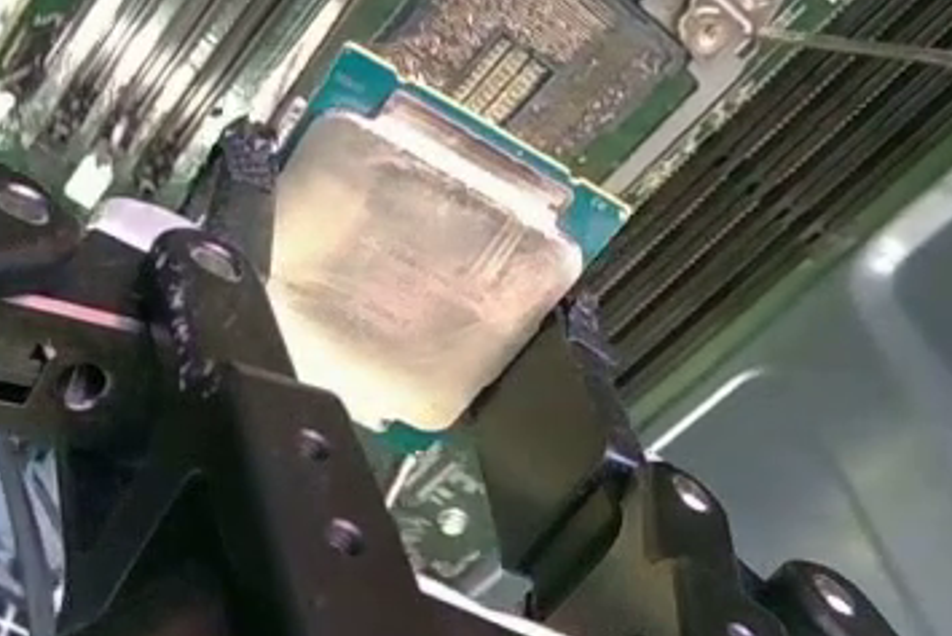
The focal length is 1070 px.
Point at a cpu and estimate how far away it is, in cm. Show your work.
Position in the image: (411, 250)
Opposite edges: (276, 179), (530, 336)
Size in the image = √((530 − 276)² + (336 − 179)²) = 299 px
Real size ≈ 4.3 cm
Distance = focal length × real size / size in the image = 1070 × 4.3 / 299 = 15.4 cm
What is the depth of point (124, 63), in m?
0.21
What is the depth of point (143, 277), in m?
0.11
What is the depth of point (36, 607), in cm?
23.9
